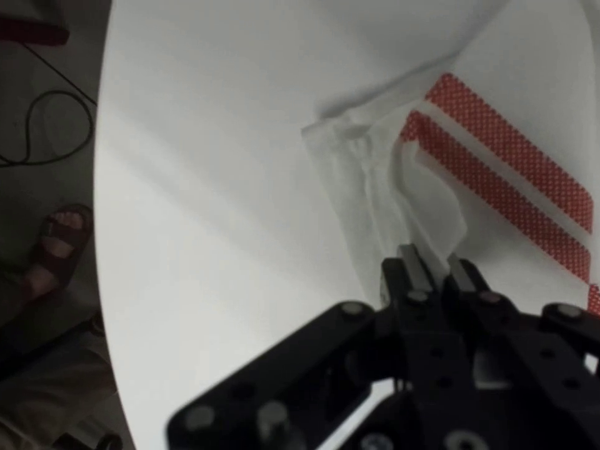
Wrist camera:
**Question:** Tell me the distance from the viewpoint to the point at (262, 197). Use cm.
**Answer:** 21.8 cm

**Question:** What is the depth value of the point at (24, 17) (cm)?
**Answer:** 121.3 cm

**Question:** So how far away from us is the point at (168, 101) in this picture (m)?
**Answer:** 0.215 m

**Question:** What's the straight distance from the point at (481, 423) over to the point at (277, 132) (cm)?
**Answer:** 15.6 cm

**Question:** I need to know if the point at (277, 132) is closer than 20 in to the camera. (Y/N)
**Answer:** Y

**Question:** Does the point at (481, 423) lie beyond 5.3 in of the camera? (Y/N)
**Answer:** N

